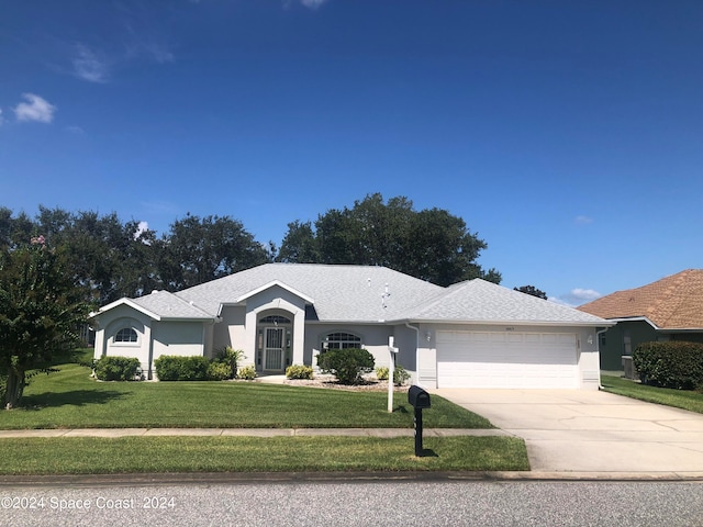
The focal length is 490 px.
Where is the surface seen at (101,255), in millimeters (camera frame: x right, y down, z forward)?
(-22520, -742, 44125)

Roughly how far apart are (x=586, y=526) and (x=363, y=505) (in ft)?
8.63

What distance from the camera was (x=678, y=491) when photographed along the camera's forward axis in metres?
7.02

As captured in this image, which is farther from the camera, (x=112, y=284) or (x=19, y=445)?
(x=112, y=284)

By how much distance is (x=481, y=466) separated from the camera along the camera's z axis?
25.9 ft

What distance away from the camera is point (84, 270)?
144ft

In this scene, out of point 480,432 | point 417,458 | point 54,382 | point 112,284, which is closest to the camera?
point 417,458

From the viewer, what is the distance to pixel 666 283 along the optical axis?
27609mm

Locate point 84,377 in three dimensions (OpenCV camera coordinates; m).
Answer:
(-11.31, 4.81, 20.70)

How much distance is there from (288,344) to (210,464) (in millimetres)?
15566

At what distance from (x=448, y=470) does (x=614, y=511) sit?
2.36m

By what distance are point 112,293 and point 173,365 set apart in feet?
103

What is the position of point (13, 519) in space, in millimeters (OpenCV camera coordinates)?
(-3907, 2967, 5664)

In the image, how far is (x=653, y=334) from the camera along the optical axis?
23750 millimetres

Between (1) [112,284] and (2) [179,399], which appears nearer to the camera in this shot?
(2) [179,399]

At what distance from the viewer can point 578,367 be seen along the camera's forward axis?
1920cm

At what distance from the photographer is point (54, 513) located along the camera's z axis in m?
5.87

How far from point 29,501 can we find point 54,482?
0.77 metres

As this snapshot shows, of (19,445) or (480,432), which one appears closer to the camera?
(19,445)

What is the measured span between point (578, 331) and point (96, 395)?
17.4 meters

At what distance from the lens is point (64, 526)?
546 centimetres

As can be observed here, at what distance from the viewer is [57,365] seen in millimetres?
27078

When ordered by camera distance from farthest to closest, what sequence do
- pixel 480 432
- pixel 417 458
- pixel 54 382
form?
pixel 54 382 > pixel 480 432 > pixel 417 458
